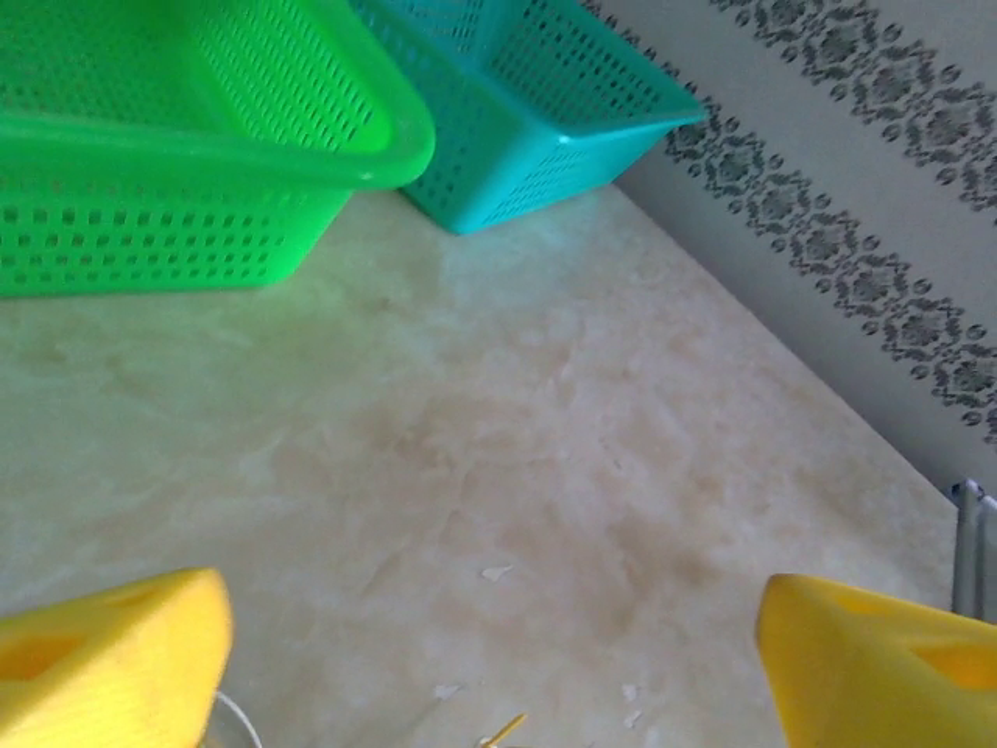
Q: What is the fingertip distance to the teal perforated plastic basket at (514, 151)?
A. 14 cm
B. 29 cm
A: B
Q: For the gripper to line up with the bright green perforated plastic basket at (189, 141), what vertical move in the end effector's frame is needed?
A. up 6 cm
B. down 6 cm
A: A
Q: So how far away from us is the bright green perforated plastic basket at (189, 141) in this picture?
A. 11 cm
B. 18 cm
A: B
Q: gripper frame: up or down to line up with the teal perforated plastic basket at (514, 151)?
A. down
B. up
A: B
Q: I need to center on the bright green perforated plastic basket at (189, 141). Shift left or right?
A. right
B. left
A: B
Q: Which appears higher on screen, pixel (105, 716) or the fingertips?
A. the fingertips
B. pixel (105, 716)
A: A
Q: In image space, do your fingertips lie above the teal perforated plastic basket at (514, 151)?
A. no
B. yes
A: A
